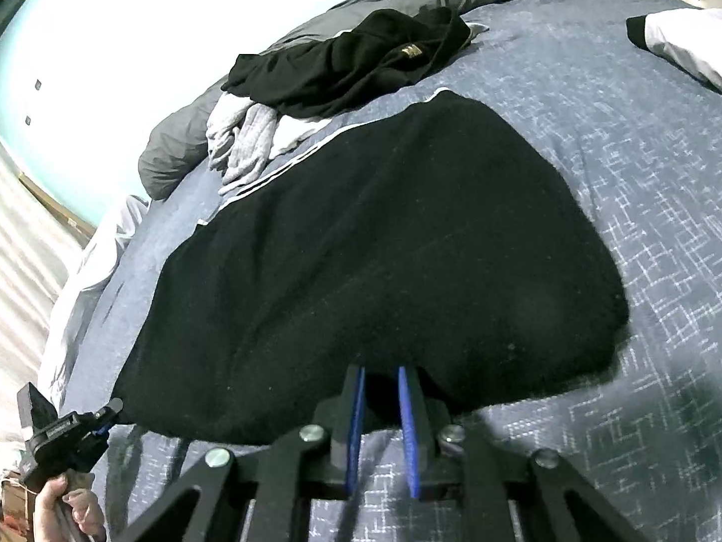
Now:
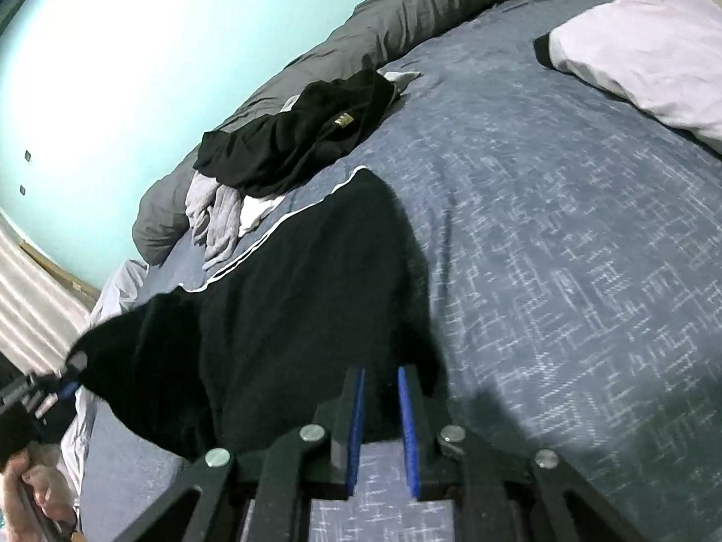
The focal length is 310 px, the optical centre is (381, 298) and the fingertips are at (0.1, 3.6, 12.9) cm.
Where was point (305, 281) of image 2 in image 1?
[387, 187]
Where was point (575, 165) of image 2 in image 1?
[692, 131]
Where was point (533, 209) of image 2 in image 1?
[664, 158]
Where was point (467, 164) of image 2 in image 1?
[578, 104]
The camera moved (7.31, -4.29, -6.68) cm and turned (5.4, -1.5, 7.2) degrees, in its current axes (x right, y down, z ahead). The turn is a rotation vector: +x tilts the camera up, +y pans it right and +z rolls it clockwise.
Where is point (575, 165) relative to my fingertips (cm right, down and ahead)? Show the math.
Match in image 1: (692, 131)
Lens distortion: too large to triangulate
Estimated depth ≈ 18.4 cm
Right of the camera ≈ 14.6 cm
Down from the camera ≈ -10.1 cm
From the fingertips = (right, down, depth) - fingertips = (14.6, -10.1, 18.4) - (0.1, 3.6, 12.9) = (14.5, -13.7, 5.5) cm
Between the fingers? no
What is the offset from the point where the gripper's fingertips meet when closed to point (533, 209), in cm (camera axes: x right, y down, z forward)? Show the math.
Match in image 1: (664, 158)
Lens distortion: too large to triangulate
Estimated depth ≈ 19.3 cm
Right of the camera ≈ 10.7 cm
Down from the camera ≈ -6.3 cm
From the fingertips = (right, down, depth) - fingertips = (10.7, -6.3, 19.3) - (0.1, 3.6, 12.9) = (10.6, -9.9, 6.4) cm
Between the fingers? no
